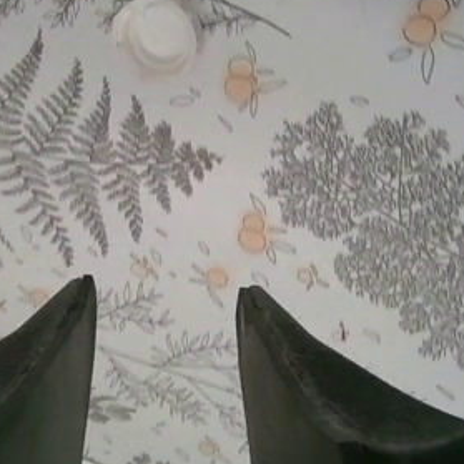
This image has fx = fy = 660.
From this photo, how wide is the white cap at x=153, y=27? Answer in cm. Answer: ~3.1 centimetres
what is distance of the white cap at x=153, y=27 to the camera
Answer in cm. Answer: ~22.9 centimetres
